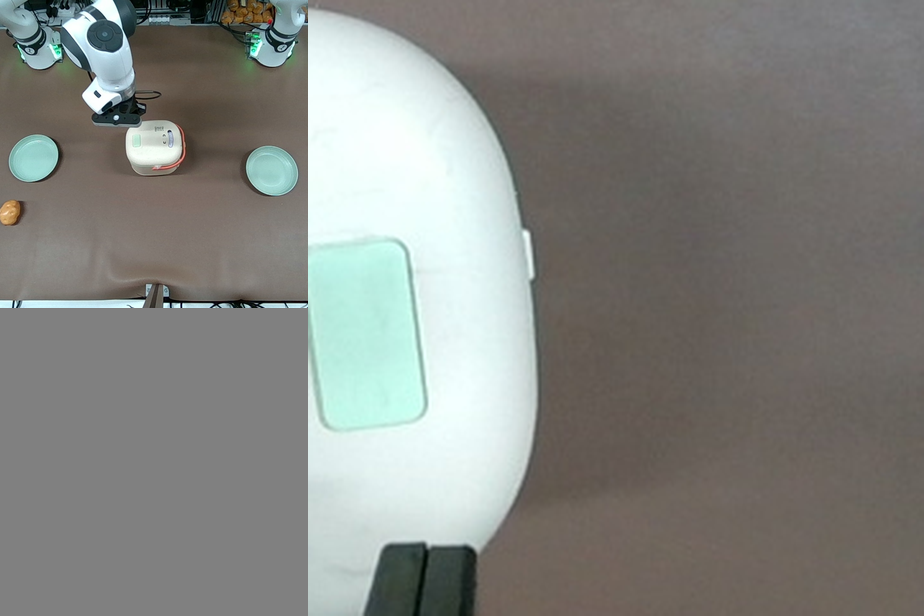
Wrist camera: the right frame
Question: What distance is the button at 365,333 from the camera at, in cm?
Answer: 22.9

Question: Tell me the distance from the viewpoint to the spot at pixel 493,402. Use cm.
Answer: 24.2

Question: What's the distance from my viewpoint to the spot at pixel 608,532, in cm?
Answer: 44.0

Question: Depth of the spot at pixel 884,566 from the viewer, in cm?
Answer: 45.7

